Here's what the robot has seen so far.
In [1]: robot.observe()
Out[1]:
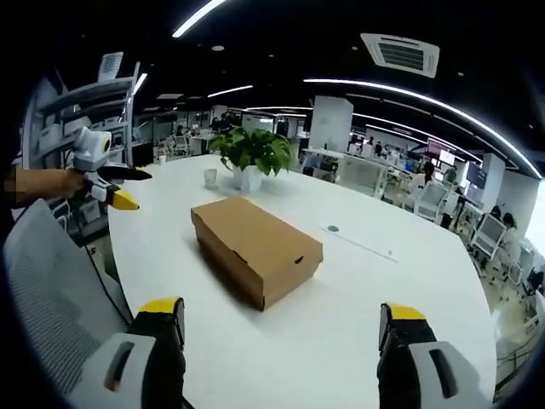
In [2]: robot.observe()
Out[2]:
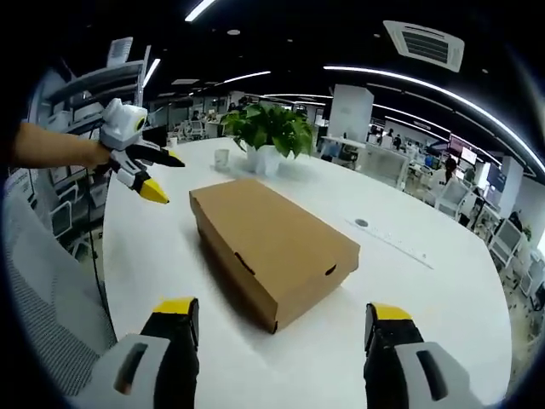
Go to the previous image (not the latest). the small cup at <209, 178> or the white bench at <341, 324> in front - The white bench.
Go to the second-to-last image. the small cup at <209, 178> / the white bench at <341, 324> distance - 0.811 m.
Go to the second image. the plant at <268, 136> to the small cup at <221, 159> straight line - 0.252 m.
